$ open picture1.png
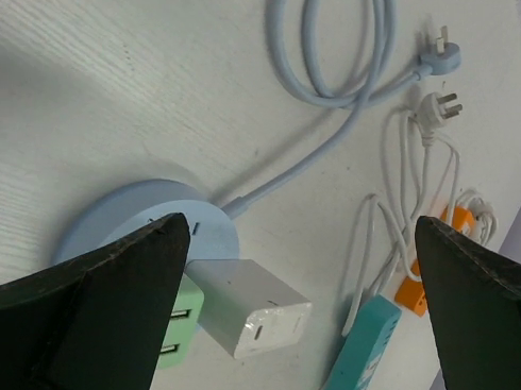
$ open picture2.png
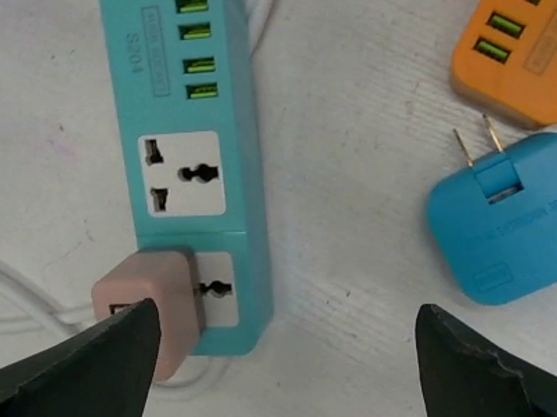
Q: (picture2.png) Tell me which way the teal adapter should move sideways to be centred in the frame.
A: right
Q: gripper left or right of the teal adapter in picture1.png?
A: left
